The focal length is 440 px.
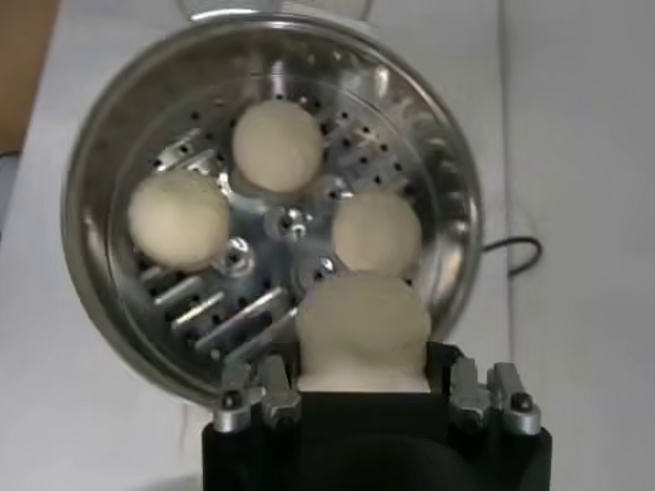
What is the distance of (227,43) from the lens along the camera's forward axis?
349 mm

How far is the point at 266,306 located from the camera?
0.370m

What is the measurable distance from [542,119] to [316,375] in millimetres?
566

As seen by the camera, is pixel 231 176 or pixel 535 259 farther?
pixel 535 259

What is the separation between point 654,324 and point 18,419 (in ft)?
2.513

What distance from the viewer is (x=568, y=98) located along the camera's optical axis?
24.96 inches

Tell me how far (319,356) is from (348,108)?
0.249m

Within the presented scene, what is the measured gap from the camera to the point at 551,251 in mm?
573

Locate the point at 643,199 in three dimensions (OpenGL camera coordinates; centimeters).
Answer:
(45.9, 6.7, -61.4)

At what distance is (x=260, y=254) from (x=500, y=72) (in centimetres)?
47.3

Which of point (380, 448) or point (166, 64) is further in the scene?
point (166, 64)

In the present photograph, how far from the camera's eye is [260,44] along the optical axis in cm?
35.9

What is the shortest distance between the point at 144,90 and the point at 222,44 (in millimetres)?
70

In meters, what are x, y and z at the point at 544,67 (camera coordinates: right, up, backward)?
(0.325, 0.266, -0.639)

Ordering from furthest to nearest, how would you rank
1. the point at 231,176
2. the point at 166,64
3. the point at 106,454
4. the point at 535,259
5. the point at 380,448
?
the point at 535,259, the point at 106,454, the point at 231,176, the point at 166,64, the point at 380,448

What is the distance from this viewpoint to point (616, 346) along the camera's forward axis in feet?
1.818

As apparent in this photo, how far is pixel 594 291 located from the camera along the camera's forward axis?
56.8 centimetres

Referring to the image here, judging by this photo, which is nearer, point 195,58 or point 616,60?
point 195,58

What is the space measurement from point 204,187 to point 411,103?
0.180 m

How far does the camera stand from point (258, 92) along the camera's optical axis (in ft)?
1.313

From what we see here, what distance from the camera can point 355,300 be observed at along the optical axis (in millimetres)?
230

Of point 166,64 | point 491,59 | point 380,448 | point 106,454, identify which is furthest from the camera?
point 491,59

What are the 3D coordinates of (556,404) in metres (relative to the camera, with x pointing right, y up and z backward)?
(0.283, -0.196, -0.524)
